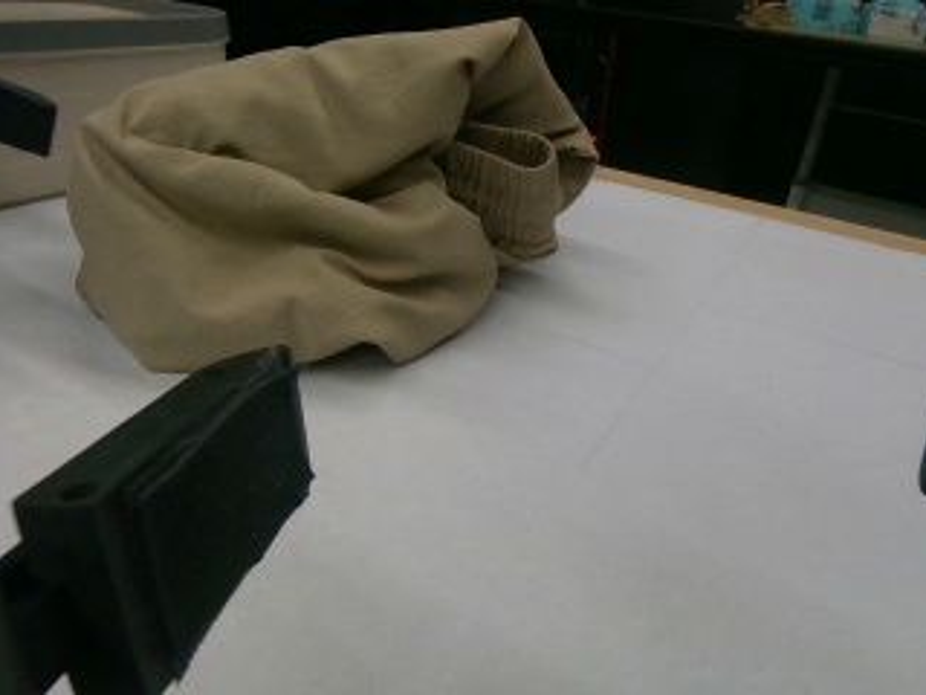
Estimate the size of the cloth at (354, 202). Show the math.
True size ≈ 22.4 cm
Endpoints: (76, 237), (590, 174)
Apparent size = √((590 - 76)² + (237 - 174)²) = 518 px
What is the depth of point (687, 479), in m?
0.22
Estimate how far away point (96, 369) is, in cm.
23.6
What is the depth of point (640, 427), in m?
0.24
